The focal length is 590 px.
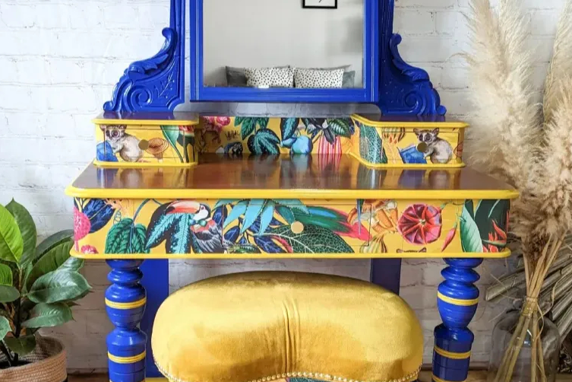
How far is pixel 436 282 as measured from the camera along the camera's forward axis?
211 cm

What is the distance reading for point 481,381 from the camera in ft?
6.93

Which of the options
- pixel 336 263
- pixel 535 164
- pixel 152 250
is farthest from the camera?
pixel 336 263

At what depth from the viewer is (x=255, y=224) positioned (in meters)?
1.35

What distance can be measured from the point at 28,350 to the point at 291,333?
82 centimetres

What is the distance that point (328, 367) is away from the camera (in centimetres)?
131

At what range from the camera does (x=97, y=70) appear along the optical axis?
1867mm

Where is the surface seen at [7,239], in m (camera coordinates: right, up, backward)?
(-0.78, -0.14, -1.65)

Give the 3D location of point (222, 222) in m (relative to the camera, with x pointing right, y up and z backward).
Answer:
(-0.14, -0.07, -1.34)

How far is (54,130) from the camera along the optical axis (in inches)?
74.8

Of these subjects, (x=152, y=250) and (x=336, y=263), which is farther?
(x=336, y=263)

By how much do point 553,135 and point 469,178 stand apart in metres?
0.35

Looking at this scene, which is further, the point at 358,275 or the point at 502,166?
the point at 358,275

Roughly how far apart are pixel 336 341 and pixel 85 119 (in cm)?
112

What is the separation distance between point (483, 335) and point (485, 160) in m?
0.76

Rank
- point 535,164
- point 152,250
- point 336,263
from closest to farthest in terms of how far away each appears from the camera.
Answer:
point 152,250 → point 535,164 → point 336,263

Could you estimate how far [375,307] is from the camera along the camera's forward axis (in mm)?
1372

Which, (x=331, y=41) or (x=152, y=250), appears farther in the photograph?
(x=331, y=41)

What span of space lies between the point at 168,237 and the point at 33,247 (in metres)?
0.64

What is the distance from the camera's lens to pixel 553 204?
1.69 metres

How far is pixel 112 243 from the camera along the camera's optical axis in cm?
133

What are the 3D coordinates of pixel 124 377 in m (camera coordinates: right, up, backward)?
(-0.40, -0.46, -1.45)

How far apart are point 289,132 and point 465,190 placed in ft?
2.14
